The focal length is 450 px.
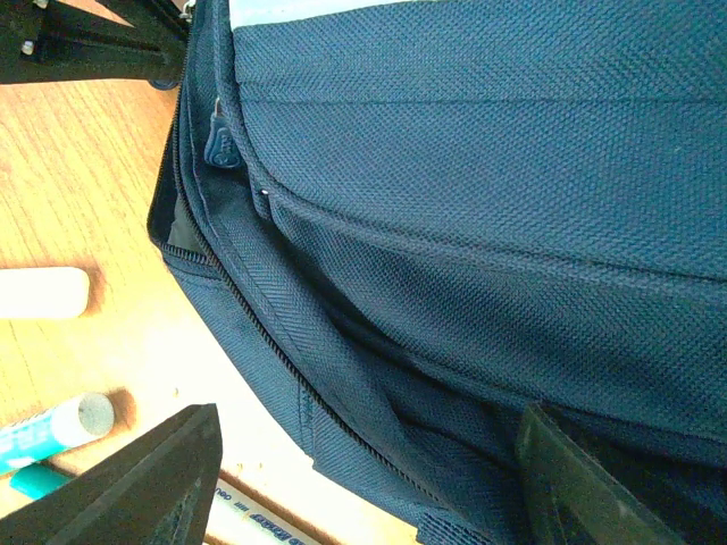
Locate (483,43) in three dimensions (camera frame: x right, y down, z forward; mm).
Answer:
(23, -43, 84)

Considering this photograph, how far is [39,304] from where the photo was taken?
0.660 feet

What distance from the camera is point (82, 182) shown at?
0.219 metres

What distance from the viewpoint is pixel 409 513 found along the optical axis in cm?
13.0

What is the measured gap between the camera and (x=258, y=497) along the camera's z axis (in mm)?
169

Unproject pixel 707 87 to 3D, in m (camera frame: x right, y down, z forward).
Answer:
(0.054, -0.029, 0.069)

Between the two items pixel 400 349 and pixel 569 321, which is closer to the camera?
pixel 569 321

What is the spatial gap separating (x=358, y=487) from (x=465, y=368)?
0.055 meters

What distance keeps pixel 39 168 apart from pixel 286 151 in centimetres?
19.3

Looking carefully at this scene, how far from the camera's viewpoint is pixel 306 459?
0.166 metres

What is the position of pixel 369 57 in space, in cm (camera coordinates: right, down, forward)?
(0.1, -4.6, 9.5)

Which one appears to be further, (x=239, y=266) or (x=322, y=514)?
(x=322, y=514)

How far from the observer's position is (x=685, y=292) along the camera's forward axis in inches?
2.83

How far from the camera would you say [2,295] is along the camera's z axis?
20.5 centimetres

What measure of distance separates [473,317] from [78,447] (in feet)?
0.621

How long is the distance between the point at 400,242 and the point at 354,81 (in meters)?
0.037

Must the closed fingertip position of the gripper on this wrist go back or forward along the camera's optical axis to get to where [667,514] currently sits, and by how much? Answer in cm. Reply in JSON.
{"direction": "back", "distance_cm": 4.1}

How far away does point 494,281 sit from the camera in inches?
3.63

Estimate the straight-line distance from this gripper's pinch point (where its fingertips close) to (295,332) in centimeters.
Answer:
3.2

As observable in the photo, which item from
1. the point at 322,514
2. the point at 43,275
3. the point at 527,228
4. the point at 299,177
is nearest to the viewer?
the point at 527,228

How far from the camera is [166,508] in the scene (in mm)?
72

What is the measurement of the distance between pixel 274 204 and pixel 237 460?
0.111 m

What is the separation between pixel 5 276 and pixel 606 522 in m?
0.252

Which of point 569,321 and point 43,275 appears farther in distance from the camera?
point 43,275

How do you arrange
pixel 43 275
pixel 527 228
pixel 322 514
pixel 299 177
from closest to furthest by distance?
pixel 527 228, pixel 299 177, pixel 322 514, pixel 43 275

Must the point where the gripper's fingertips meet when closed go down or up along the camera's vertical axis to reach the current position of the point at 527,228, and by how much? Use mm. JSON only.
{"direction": "up", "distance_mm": 42}

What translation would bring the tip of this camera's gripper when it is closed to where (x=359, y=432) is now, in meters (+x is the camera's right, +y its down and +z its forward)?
(-0.002, 0.006, 0.014)
